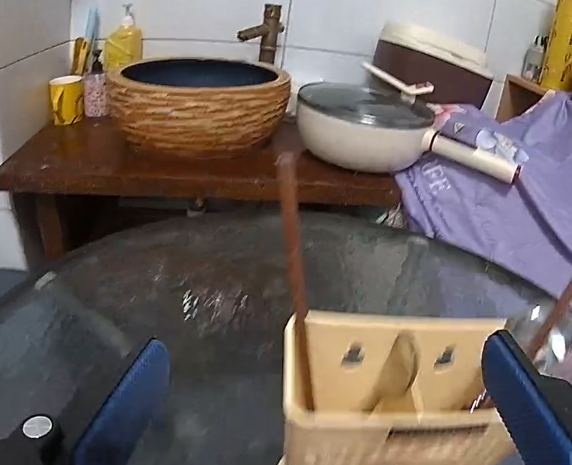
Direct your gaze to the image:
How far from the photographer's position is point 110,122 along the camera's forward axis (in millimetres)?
947

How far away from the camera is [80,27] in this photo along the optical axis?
3.176 ft

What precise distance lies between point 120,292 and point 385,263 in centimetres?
34.3

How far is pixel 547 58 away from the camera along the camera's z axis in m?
0.994

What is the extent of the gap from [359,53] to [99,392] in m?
1.165

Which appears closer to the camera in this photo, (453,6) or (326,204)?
(326,204)

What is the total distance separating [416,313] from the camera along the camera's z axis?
0.487m

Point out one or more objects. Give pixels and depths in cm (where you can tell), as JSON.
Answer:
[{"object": "pale wooden spoon", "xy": [395, 378], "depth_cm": 24.3}, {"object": "round glass table", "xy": [60, 364]}, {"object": "beige plastic utensil holder", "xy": [384, 455], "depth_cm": 19.7}]

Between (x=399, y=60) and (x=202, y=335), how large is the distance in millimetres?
773

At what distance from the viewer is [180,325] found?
438 millimetres

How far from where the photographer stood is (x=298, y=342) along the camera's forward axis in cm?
23.1

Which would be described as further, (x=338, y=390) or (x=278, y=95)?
(x=278, y=95)

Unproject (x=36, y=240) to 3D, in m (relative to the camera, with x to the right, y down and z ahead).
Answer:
(-0.581, 0.024, 0.885)

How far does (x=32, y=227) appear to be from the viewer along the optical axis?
860 millimetres

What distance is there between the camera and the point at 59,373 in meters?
0.356

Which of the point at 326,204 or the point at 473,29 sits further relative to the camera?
the point at 473,29

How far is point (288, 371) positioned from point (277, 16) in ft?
3.122

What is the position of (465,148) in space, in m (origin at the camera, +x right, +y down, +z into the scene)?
(0.335, -0.158, 0.750)
